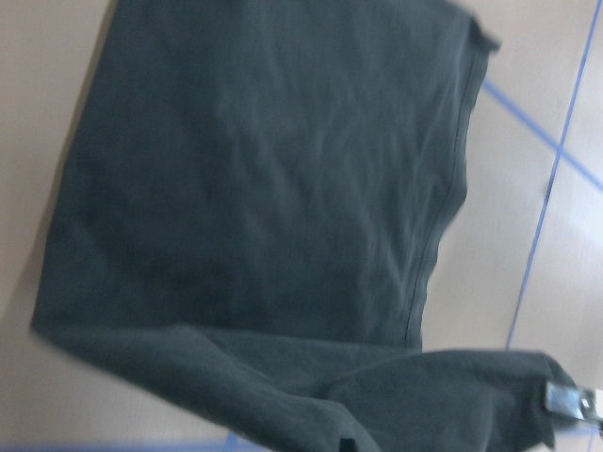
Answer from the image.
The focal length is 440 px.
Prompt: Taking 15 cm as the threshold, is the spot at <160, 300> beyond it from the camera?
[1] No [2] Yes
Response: 2

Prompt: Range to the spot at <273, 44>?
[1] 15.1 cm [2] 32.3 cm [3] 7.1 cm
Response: 2

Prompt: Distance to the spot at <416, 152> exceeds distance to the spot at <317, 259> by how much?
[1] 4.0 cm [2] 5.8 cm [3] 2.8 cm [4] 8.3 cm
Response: 2

